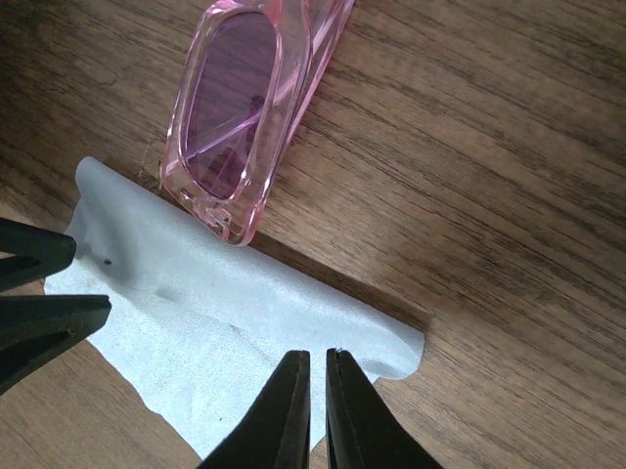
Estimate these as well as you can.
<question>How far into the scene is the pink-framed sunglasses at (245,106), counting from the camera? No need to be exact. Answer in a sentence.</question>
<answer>The camera sees the pink-framed sunglasses at (245,106) at a depth of 130 mm.</answer>
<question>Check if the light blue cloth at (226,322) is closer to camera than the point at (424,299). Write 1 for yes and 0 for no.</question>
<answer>0</answer>
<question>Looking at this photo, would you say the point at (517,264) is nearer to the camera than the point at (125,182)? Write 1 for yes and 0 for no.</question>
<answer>1</answer>
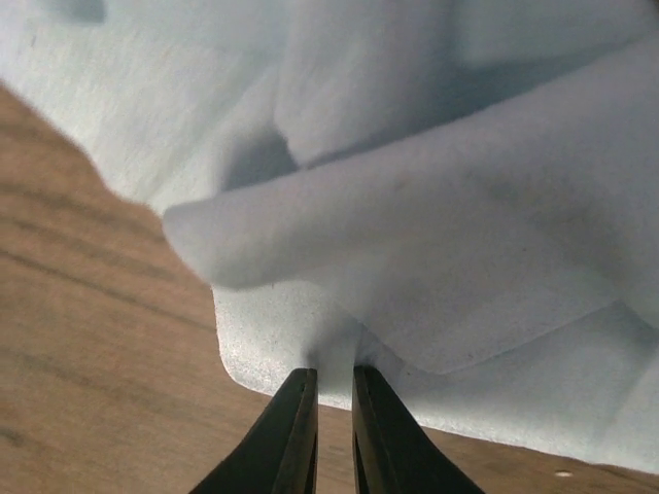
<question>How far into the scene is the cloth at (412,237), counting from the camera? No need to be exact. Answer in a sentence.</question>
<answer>The camera sees the cloth at (412,237) at a depth of 72 mm.</answer>
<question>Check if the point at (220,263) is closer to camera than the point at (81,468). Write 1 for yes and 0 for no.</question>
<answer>1</answer>
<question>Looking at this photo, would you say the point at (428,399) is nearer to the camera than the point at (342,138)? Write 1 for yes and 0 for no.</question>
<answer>0</answer>
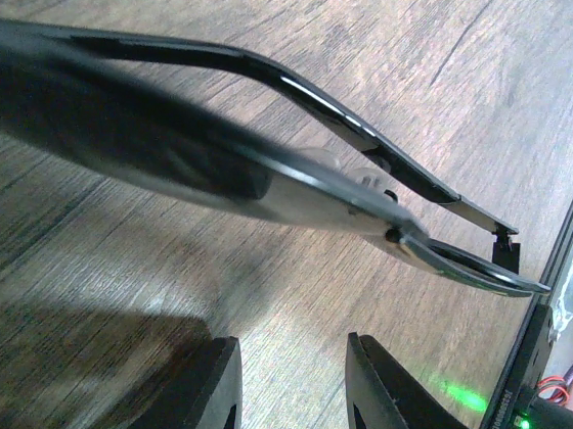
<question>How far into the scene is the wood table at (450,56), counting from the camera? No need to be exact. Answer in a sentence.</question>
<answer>The camera sees the wood table at (450,56) at a depth of 153 mm.</answer>
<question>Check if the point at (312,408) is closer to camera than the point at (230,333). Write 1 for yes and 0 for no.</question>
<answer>0</answer>
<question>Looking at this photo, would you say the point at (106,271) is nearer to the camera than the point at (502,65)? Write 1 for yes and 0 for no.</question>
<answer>1</answer>
